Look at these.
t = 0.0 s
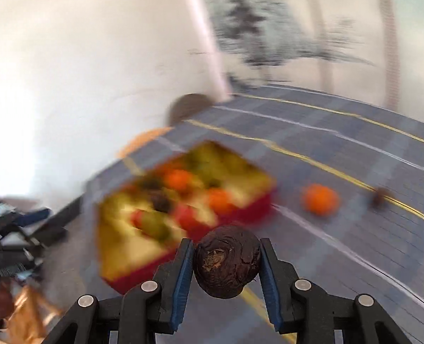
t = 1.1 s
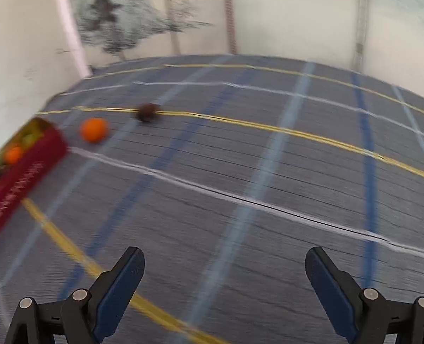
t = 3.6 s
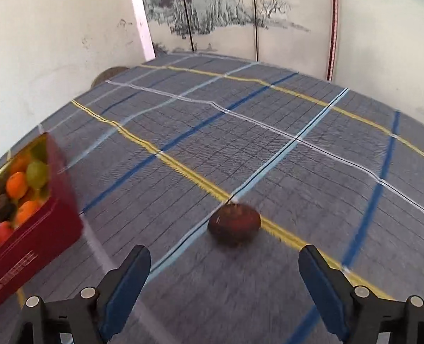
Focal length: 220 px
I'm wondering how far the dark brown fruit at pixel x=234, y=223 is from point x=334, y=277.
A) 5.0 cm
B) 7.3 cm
B
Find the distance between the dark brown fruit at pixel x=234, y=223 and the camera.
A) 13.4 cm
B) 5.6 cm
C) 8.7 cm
A
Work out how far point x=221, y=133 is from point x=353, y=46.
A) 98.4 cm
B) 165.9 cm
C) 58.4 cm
C
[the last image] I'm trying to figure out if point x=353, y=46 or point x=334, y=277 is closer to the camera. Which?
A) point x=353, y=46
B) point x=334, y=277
B
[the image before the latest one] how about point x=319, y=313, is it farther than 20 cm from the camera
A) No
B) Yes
A
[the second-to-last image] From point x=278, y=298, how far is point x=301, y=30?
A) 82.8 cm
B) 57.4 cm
A
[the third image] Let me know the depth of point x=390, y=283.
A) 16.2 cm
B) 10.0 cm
B
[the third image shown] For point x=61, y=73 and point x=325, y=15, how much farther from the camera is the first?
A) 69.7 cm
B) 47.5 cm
A
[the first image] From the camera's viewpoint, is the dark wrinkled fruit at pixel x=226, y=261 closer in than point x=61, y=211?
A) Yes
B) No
A
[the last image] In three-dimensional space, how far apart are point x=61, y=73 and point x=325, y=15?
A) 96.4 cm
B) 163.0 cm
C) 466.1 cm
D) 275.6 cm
B
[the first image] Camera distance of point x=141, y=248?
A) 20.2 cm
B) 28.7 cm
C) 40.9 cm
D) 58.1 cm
B
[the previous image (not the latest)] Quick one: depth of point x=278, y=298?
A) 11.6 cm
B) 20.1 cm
A
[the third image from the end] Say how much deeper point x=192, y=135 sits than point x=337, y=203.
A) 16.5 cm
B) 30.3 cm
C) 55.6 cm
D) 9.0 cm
B
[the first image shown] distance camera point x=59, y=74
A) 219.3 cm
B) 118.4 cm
B
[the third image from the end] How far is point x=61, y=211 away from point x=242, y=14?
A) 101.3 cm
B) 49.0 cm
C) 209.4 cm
C
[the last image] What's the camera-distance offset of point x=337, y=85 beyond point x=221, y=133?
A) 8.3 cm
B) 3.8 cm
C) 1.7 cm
A
